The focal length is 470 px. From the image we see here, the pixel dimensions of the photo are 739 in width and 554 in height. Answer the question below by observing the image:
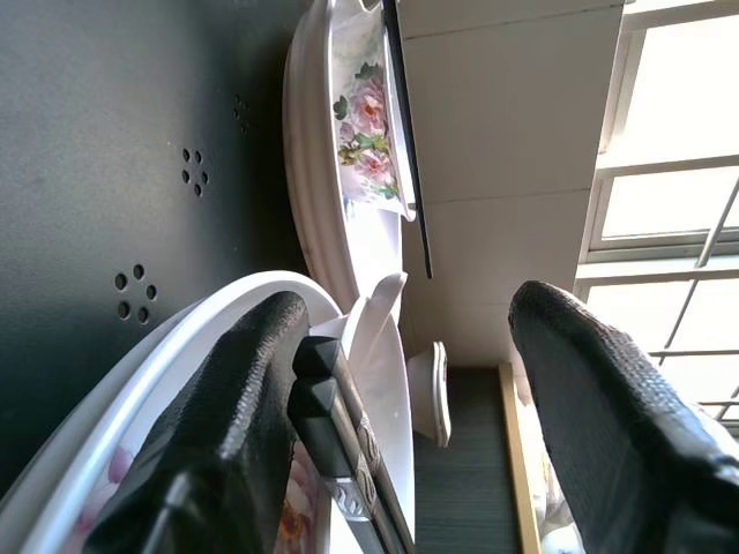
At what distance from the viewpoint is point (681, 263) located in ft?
3.293

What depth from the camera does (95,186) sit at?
0.403 feet

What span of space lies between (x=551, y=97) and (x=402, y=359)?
406mm

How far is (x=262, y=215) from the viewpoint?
0.739 feet

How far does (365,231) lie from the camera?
1.263 ft

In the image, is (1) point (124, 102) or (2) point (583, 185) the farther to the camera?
(2) point (583, 185)

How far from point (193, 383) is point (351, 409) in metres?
0.032

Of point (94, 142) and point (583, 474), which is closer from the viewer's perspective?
point (583, 474)

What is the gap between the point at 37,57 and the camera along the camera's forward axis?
0.357 ft

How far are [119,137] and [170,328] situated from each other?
0.061 meters

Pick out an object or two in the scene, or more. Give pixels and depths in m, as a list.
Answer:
- chopsticks [348,432]: 0.088 m

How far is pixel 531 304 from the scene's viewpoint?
0.096m

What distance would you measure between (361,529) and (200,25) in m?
0.186

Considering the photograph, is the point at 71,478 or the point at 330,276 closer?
the point at 71,478

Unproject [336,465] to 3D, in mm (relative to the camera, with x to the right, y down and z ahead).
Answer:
(-7, 37, 90)

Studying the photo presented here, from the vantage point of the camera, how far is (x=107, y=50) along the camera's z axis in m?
0.132

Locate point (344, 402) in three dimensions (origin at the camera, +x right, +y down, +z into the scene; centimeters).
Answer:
(-0.5, 2.5, 9.0)

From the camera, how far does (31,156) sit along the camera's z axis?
105 millimetres
